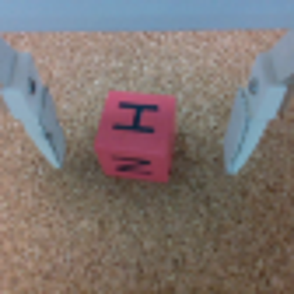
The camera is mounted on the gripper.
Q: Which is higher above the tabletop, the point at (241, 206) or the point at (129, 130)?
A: point at (129, 130)
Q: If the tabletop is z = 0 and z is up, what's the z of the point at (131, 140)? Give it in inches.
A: 1.7
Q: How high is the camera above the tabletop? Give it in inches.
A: 7.3
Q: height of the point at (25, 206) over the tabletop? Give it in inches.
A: 0.0
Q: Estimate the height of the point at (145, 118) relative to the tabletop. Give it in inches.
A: 1.7
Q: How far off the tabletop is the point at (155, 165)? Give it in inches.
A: 1.1
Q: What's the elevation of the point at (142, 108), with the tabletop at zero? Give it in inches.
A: 1.7
